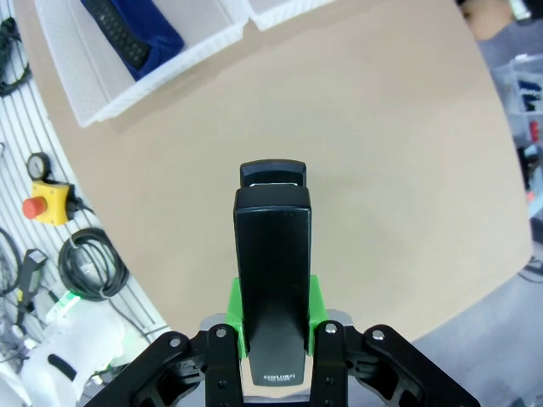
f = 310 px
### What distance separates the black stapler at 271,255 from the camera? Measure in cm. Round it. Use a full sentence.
From the viewpoint of this photo, the black stapler at 271,255 is 11cm away.

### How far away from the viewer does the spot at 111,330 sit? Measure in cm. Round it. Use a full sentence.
From where the picture was taken, the spot at 111,330 is about 53cm away.

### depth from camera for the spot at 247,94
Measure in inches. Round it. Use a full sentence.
The camera sees the spot at 247,94 at a depth of 14in.

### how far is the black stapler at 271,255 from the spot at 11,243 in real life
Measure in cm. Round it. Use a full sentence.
The estimated distance from the black stapler at 271,255 to the spot at 11,243 is 75cm.

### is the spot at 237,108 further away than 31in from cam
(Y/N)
N

